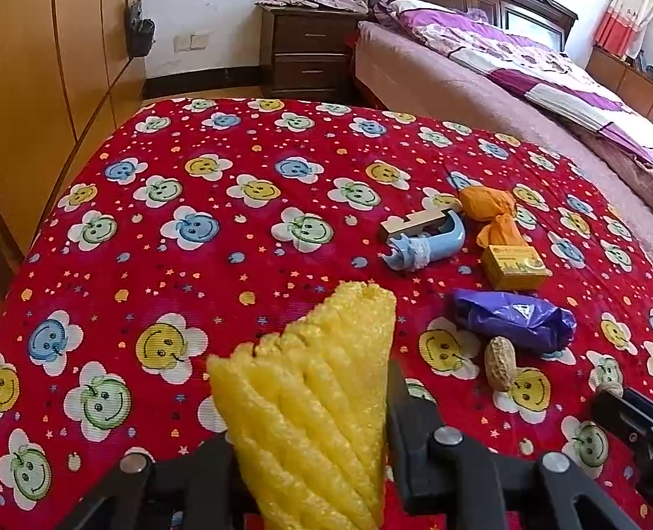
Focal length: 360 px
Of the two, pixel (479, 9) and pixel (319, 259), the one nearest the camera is pixel (319, 259).
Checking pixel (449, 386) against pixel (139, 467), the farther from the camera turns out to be pixel (449, 386).
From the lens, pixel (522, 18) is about 1777 millimeters away.
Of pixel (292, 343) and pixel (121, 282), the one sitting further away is pixel (121, 282).
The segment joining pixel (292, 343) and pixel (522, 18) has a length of 2804 millimeters.
